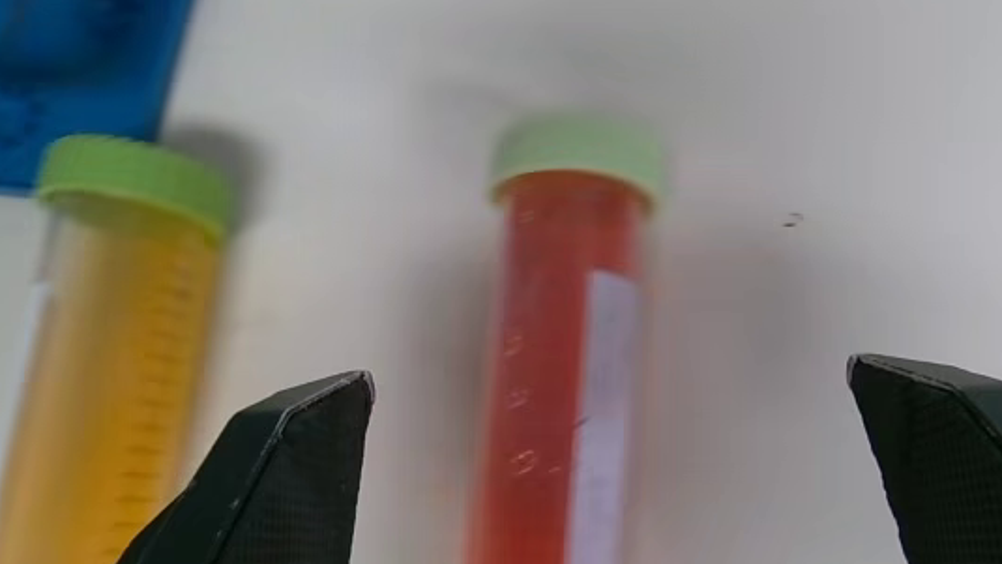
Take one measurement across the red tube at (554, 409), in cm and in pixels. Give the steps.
Real size ~ 2.7 cm
Edges: (485, 401), (630, 418)
Size in the image = sqrt((630 - 485)**2 + (418 - 401)**2) = 146 px
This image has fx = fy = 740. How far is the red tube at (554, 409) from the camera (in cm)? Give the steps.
Depth = focal length * real size / size in the image = 740 * 2.7 / 146 = 13.7 cm
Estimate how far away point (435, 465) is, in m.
0.151
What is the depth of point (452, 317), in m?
0.158
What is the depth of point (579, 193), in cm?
14.0
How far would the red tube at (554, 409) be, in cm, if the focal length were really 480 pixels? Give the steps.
Depth = focal length * real size / size in the image = 480 * 2.7 / 146 = 8.9 cm
